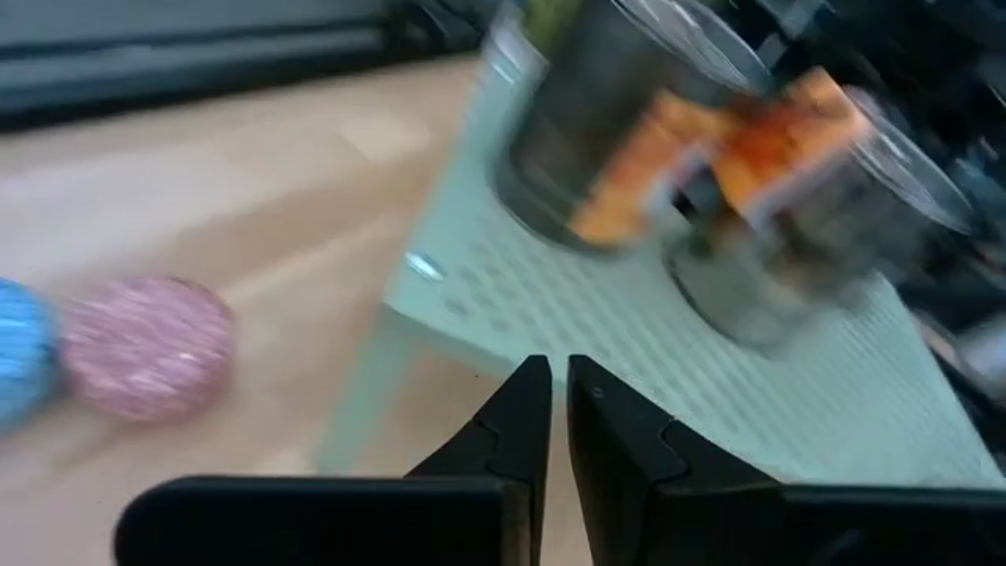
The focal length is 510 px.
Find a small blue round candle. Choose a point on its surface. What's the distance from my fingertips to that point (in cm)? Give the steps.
Where the fingertips would meet: at (554, 377), depth: about 11.0 cm
Small blue round candle: at (25, 316), depth: about 20.0 cm
Forward = object depth - fingertip depth = 20.0 - 11.0 = 9.0 cm
Right of the fingertips: about -20.1 cm
Down from the fingertips: about -0.8 cm
Straight-line distance = sqrt(forward^2 + right^2 + down^2) = sqrt(9.0^2 + (-20.1)^2 + (-0.8)^2) = 22.0 cm
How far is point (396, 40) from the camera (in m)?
0.527
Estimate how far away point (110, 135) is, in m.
0.313
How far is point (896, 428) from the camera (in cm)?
24.3
